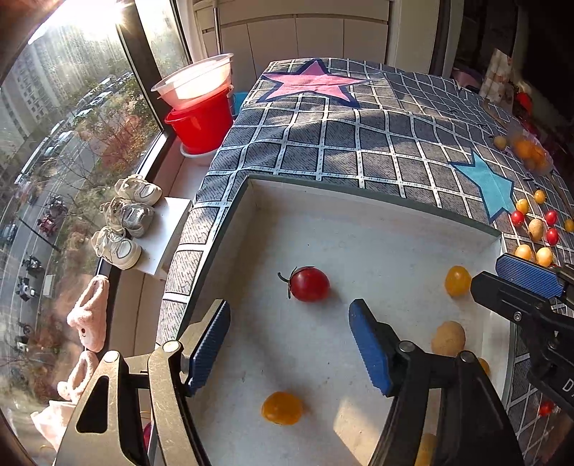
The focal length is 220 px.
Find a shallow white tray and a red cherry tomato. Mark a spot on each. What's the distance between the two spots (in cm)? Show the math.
Shallow white tray: at (359, 194), depth ≈ 14.2 cm
Red cherry tomato: at (309, 284), depth ≈ 12.4 cm
Difference across the image ≈ 6.7 cm
Depth difference = 14.2 − 12.4 = 1.8 cm
Total distance = √(difference across the image² + depth difference²) = √(6.7² + 1.8²) = 6.9 cm
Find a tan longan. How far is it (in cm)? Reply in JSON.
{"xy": [448, 338], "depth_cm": 9.8}
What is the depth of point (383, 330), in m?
0.085
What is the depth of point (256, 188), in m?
0.154
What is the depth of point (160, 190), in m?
0.675
